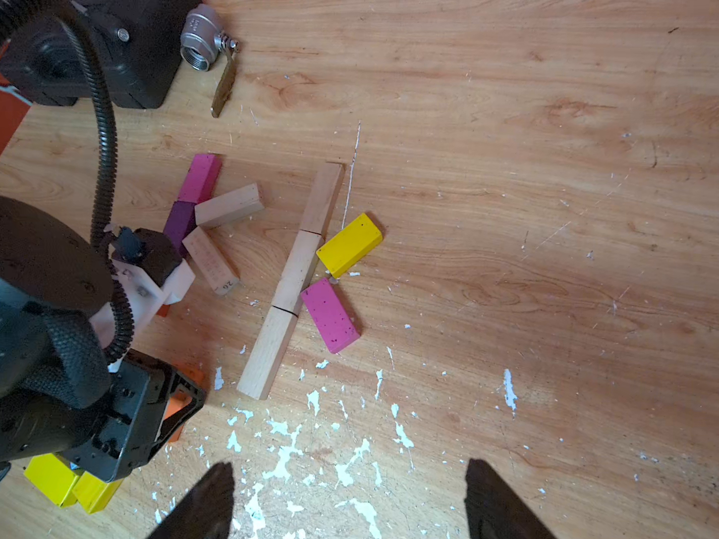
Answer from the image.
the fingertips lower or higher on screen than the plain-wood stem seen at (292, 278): Lower.
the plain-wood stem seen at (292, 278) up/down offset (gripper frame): Down: 4.5 cm.
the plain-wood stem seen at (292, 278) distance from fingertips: 23.8 cm.
